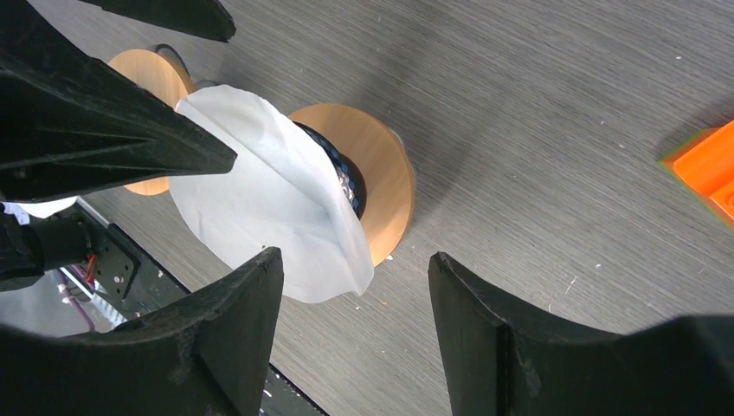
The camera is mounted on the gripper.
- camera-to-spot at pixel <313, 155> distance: 155 mm
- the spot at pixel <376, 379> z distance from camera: 377 mm
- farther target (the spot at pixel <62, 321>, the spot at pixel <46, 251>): the spot at pixel <62, 321>
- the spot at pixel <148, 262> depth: 472 mm
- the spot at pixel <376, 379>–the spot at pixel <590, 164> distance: 276 mm
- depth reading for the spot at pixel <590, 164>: 279 mm
